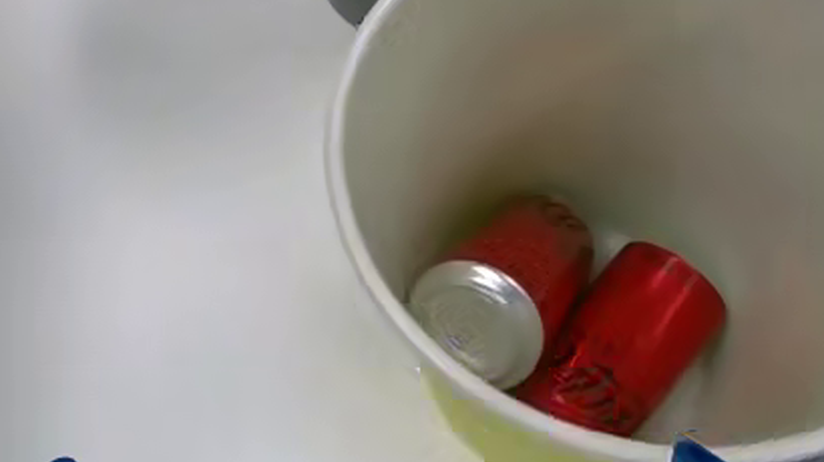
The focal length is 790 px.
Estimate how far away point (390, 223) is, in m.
0.333
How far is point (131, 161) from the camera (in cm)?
55.2
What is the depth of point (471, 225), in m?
0.431
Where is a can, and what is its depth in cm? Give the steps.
Pixel: (644, 322)
Edges: (575, 309), (672, 384)
Span in pixels = √((672 − 575)² + (384 − 309)²) = 123 px
Real span ≈ 5.8 cm
Distance = focal length × real span ÷ span in pixels = 790 × 5.8 ÷ 123 = 37.3 cm
